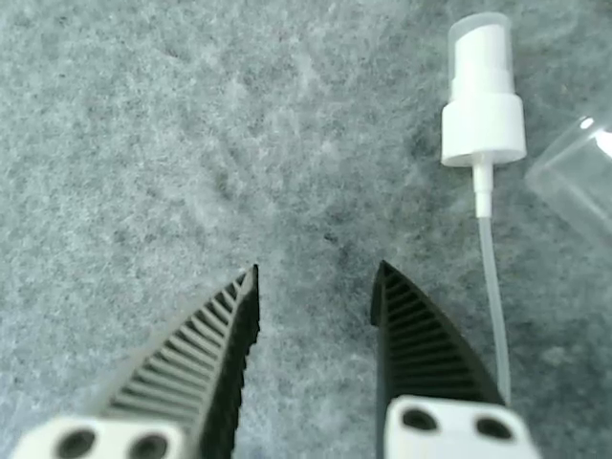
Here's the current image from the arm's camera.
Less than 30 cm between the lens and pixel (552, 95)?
yes

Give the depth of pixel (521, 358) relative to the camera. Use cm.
12.5 cm

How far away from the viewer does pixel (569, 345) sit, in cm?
12.3 cm

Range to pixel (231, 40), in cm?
14.6 cm

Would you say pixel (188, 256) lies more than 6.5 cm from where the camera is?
yes

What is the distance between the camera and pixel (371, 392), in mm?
133 mm

